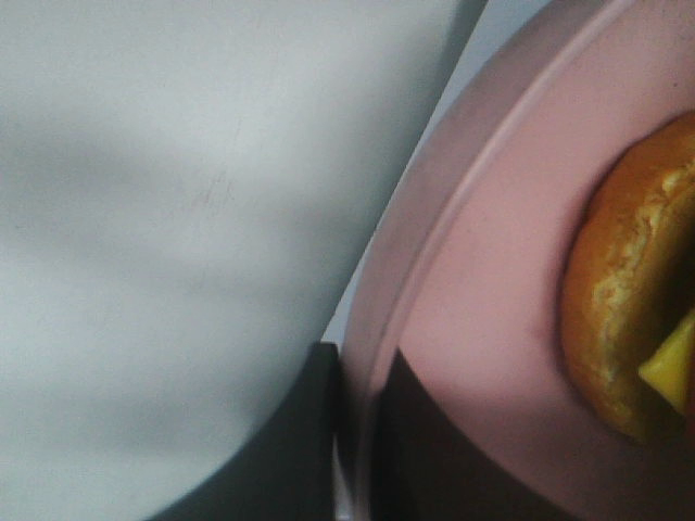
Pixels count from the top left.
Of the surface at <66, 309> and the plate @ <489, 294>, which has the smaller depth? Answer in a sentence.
The nearer to the camera, of the surface at <66, 309> and the plate @ <489, 294>, is the plate @ <489, 294>.
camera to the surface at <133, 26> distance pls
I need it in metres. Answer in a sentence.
The camera sees the surface at <133, 26> at a depth of 0.149 metres.
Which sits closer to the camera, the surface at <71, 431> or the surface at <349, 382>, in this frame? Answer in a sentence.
Of the surface at <71, 431> and the surface at <349, 382>, the camera is closer to the surface at <349, 382>.
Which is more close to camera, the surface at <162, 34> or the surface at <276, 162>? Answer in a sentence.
Comparing how far the surface at <162, 34> and the surface at <276, 162> are from the camera, the nearer is the surface at <162, 34>.
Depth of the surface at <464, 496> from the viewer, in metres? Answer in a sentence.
The depth of the surface at <464, 496> is 0.064 metres.
